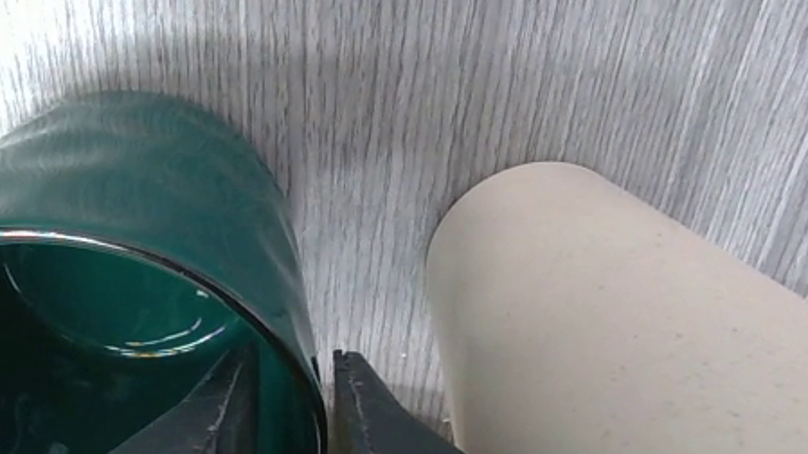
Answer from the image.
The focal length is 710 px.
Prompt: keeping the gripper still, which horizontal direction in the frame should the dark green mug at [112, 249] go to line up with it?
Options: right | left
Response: right

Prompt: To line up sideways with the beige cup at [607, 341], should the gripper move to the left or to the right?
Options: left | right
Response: right

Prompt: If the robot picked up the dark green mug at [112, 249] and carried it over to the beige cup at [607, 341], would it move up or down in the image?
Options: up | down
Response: down

